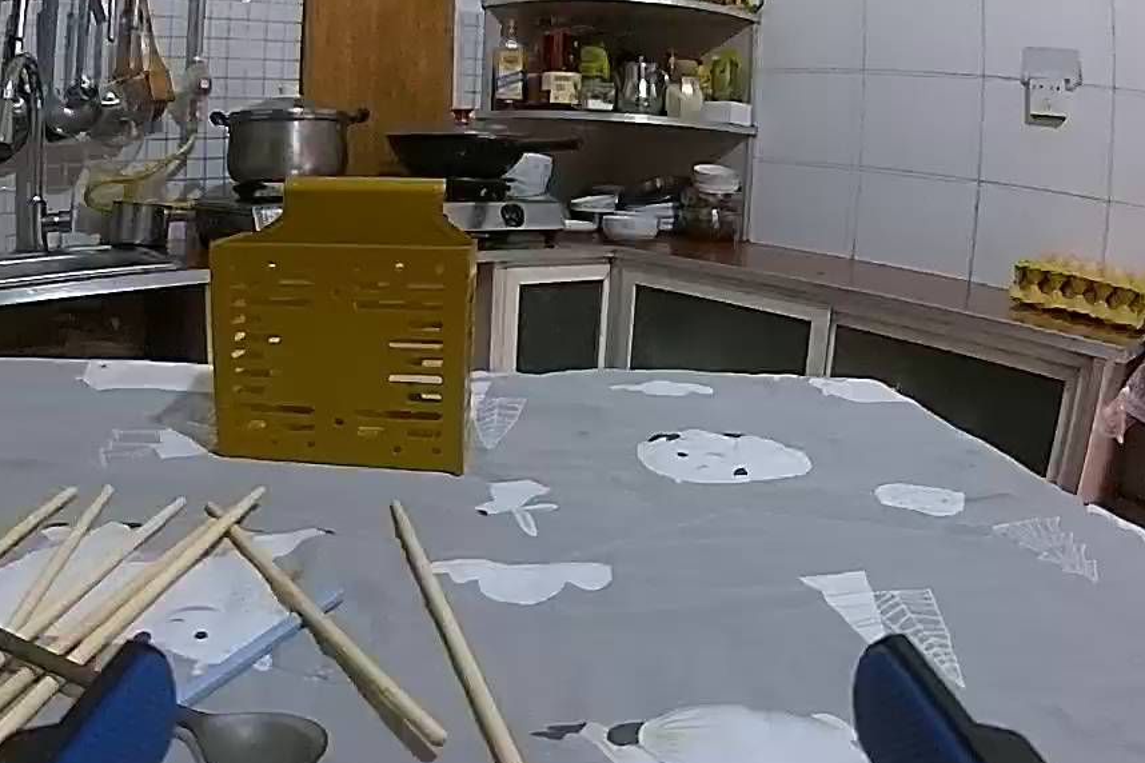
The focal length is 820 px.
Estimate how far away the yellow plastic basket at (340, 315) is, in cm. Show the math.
Physical size: about 15.3 cm
Edge pixels: (211, 311), (470, 328)
Size in pixels = sqrt((470 - 211)^2 + (328 - 311)^2) = 260 px
Distance = focal length * physical size / size in pixels = 820 * 15.3 / 260 = 48.3 cm
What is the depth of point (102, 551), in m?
0.352
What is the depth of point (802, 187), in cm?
202.3
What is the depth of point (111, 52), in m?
1.500
